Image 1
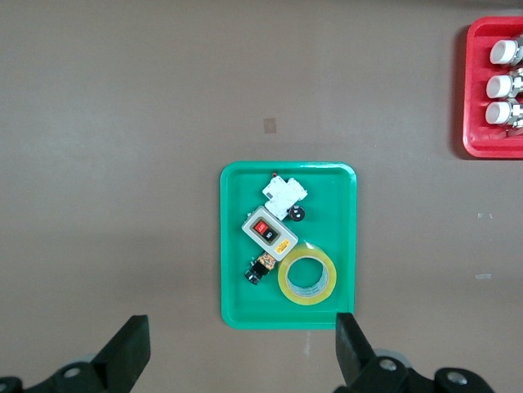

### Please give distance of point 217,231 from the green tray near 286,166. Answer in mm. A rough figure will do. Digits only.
189

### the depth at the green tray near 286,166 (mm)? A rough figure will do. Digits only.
616

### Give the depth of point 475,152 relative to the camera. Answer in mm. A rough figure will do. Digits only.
617

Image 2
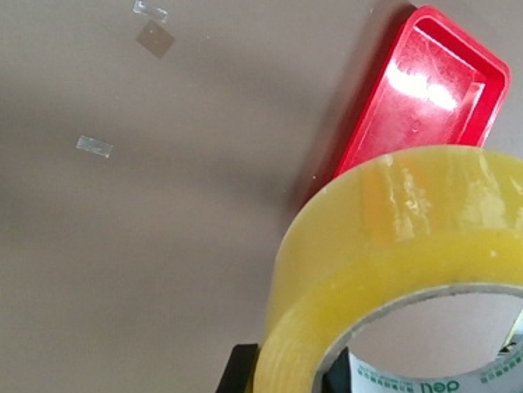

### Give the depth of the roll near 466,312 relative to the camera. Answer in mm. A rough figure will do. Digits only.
998

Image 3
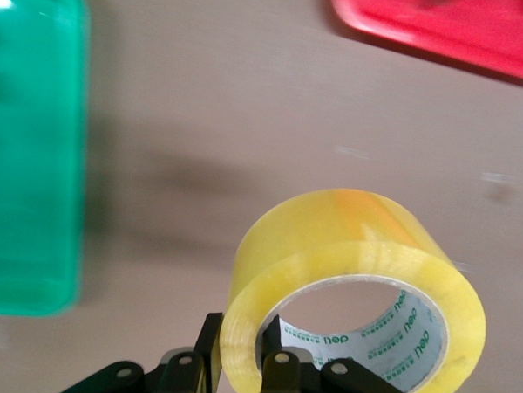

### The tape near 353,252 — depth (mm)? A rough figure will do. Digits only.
119

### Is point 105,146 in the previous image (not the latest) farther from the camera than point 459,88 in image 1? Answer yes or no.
no

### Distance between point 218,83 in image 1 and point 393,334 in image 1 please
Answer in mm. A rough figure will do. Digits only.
628

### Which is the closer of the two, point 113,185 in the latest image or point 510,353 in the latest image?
point 113,185 in the latest image

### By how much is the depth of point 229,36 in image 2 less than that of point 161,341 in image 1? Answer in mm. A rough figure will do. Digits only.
114

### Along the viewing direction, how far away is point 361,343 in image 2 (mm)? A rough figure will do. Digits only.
857

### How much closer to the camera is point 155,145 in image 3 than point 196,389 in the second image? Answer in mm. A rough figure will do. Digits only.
383

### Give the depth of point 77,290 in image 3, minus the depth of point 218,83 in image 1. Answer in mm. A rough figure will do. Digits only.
-234

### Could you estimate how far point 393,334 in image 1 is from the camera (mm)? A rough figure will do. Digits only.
661

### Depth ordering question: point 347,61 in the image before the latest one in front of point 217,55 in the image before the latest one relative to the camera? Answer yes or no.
no

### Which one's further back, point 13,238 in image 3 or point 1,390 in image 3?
point 1,390 in image 3

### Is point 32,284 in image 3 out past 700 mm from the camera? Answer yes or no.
no

